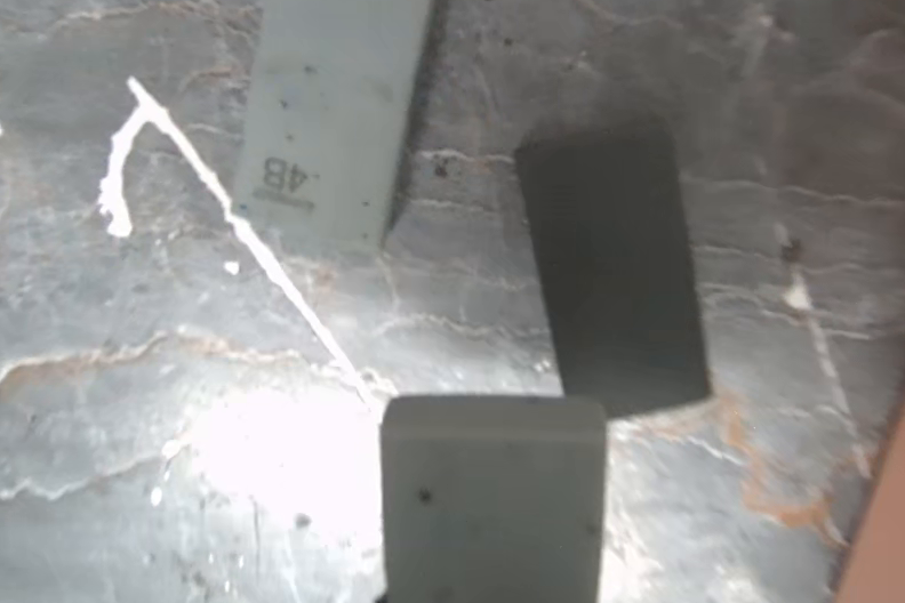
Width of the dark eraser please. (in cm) approx. 2.6 cm
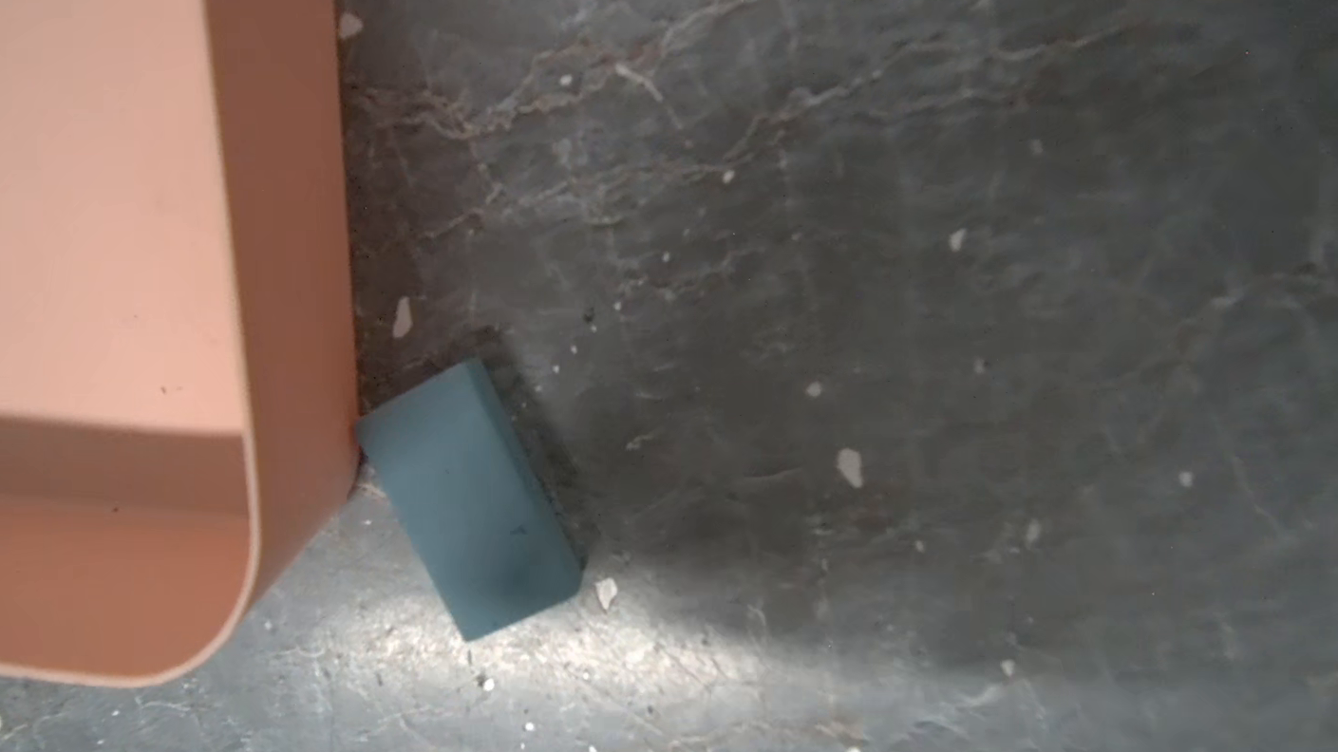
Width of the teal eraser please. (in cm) approx. 2.6 cm
